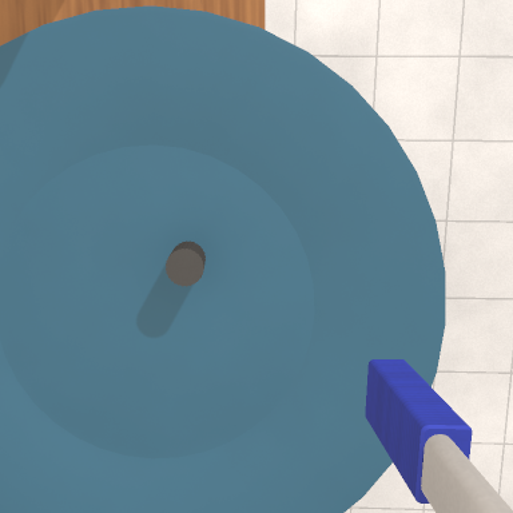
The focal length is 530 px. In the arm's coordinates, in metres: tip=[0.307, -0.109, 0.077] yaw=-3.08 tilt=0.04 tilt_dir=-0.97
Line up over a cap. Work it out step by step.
Cap: at (186, 263)
Where the gripper would land: (192, 285)
Offset right in the picture ≈ -0.001 m
Offset up in the picture ≈ 0.014 m
Picture right, in the arm's axes = (cos(yaw), sin(yaw)) = (cos(-3.08), sin(-3.08)) = (-0.998, -0.062)
Picture up, in the arm's axes = (-sin(yaw), cos(yaw)) = (0.062, -0.998)
Move = offset right · picture right + offset up · picture up = -0.001 · (-0.998, -0.062) + 0.014 · (0.062, -0.998) = (0.002, -0.014) m
Goal = tip + move = (0.307, -0.109) + (0.002, -0.014) = (0.309, -0.123) m
Distance to move = √(0.002² + (-0.014)²) = 0.014 m
Lined up already (within 0.02 m)? 0.014 < 0.02, so yes
